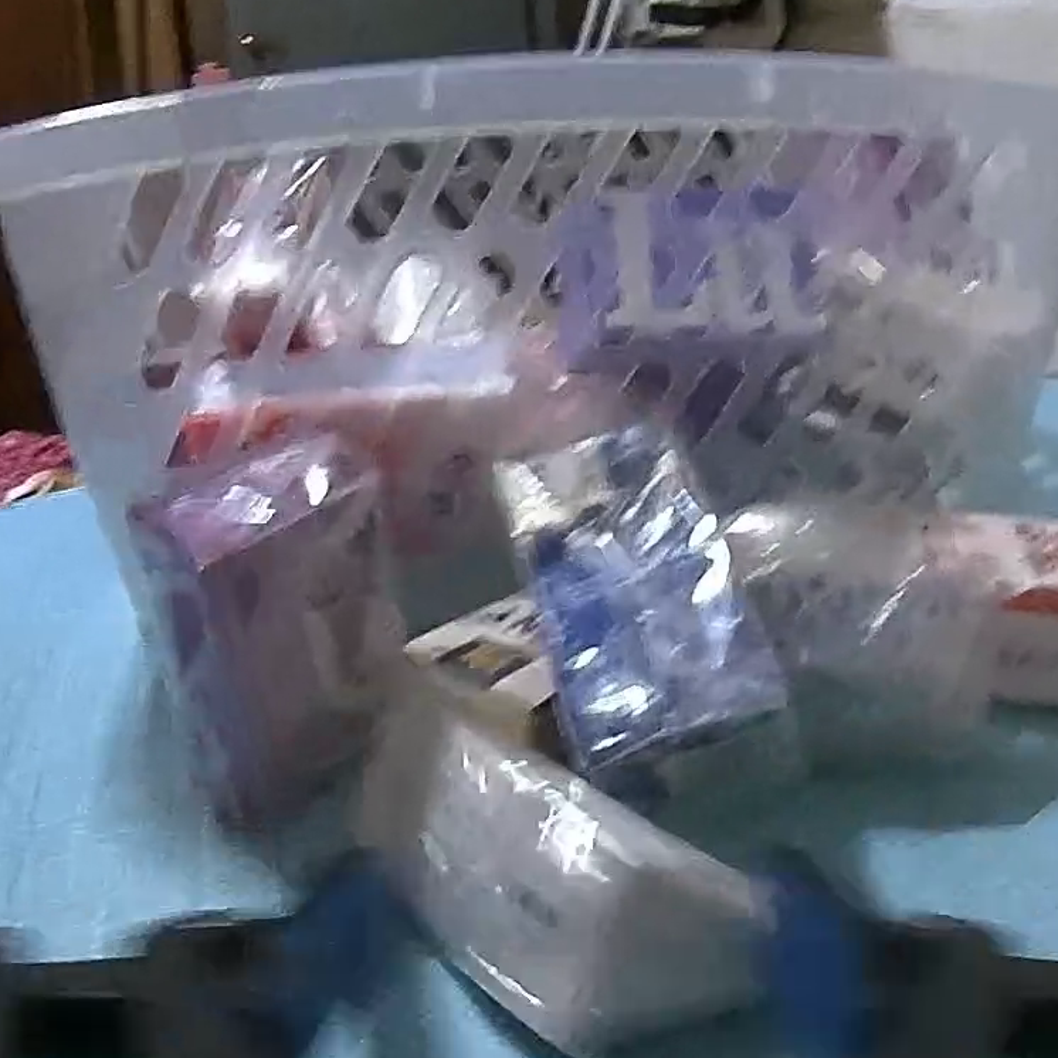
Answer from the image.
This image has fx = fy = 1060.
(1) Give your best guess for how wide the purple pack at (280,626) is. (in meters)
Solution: About 0.042 m
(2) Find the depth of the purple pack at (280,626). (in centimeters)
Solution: About 17.6 cm
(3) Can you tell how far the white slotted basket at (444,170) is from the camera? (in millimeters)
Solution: About 188 mm
